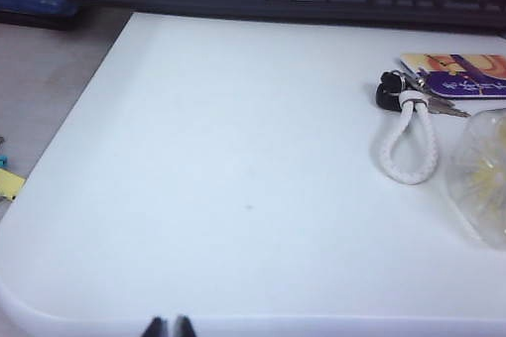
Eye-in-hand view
Would the yellow clip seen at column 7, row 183 survive a crop that discards the right half of the image? Answer: yes
Where would you grab the yellow clip, its left or right side, to pull it in toward the middle of the image? Answer: right
